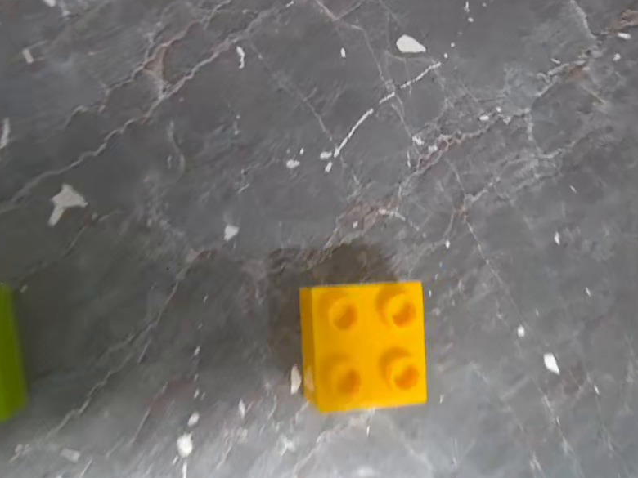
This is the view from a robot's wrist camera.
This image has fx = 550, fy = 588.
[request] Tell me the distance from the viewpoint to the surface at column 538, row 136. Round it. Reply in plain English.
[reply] The surface at column 538, row 136 sits about 18 cm away.
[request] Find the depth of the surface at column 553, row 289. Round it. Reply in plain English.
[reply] Estimated at 18 cm.
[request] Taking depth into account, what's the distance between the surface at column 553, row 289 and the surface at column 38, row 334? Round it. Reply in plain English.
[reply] It's about 16 cm.
